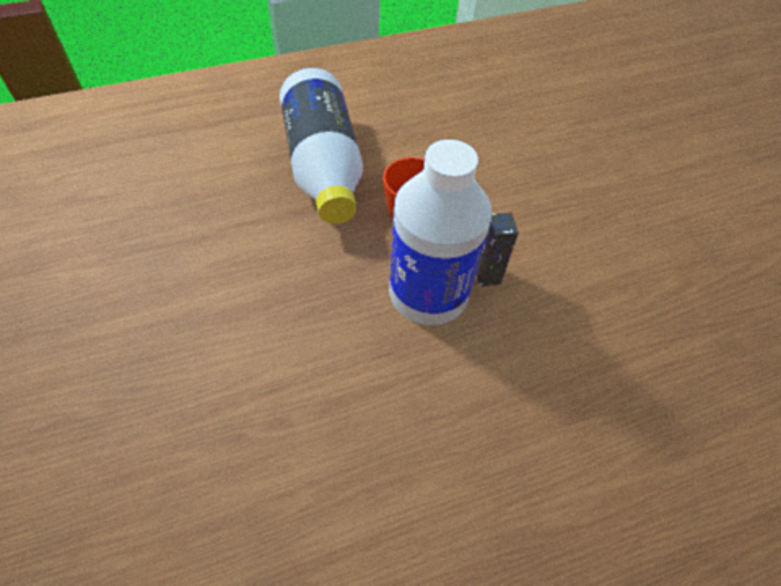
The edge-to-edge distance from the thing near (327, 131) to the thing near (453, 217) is 0.05 metres.
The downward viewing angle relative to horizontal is 55 deg.
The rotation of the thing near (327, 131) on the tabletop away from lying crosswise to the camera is 77 deg.
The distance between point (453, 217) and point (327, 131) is 0.17 metres.
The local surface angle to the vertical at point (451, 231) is 34 deg.
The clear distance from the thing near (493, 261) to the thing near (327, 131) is 0.10 metres.
